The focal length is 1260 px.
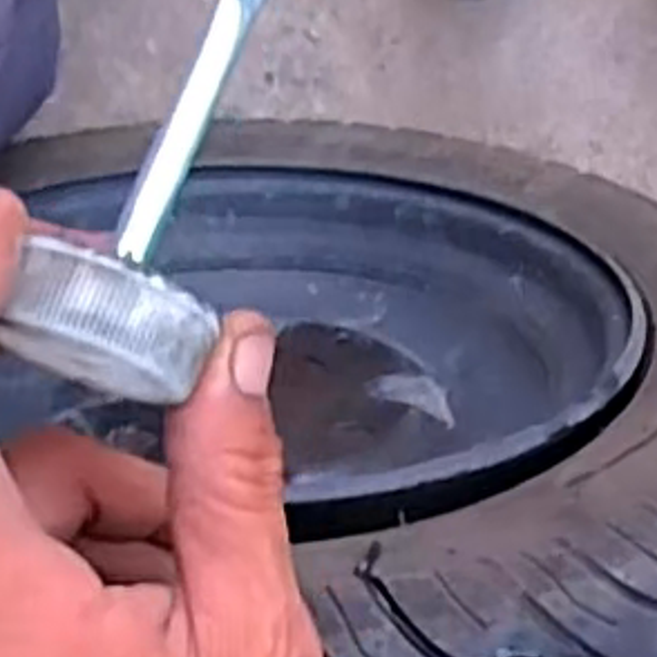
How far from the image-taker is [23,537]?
0.649ft

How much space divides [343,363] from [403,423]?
0.05 metres

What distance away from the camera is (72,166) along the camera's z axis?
0.54 metres

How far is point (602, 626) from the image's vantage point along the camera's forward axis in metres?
0.29

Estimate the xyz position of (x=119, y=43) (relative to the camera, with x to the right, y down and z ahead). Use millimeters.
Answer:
(-99, -137, 629)

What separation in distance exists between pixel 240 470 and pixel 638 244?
0.915ft

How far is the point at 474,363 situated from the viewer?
48.6 centimetres

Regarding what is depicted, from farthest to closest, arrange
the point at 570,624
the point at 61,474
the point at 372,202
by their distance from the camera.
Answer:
1. the point at 372,202
2. the point at 570,624
3. the point at 61,474

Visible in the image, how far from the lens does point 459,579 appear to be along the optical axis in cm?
28.4

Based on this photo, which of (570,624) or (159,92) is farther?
(159,92)

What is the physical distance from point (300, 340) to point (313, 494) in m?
0.17

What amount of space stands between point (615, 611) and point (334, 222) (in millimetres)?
296

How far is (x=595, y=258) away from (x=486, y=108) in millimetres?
177

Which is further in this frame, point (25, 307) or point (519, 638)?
point (519, 638)

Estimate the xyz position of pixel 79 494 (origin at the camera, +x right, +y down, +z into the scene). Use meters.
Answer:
(-0.049, 0.033, 0.259)

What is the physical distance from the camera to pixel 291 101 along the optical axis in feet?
2.04

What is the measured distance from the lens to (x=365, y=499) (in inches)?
12.59

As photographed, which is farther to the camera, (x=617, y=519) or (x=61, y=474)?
(x=617, y=519)

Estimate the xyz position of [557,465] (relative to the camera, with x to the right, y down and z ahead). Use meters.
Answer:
(0.063, 0.038, 0.340)

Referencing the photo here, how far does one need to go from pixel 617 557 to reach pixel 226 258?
0.30 metres

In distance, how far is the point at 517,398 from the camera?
18.15 inches

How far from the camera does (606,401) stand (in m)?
0.36

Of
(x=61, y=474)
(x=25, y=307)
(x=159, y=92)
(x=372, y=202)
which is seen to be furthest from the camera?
(x=159, y=92)
